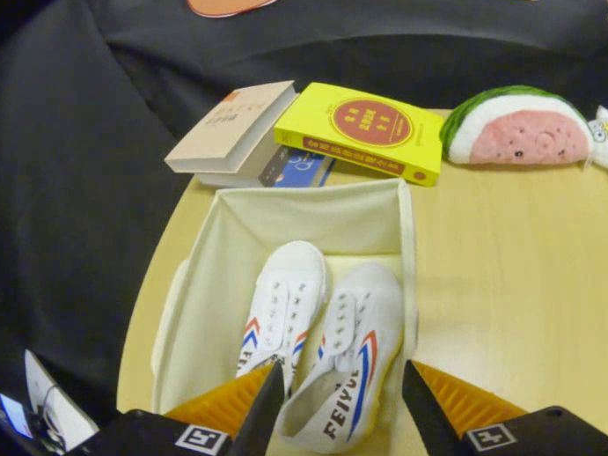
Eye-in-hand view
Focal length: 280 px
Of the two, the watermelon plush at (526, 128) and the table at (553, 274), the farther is the watermelon plush.
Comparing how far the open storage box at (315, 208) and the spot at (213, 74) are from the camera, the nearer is the open storage box at (315, 208).
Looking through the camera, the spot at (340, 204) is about 24 centimeters away.
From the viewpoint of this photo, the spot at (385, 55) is 50 centimeters away.
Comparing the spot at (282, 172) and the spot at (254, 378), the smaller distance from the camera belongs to the spot at (254, 378).
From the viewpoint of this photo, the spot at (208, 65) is 59 centimeters away.
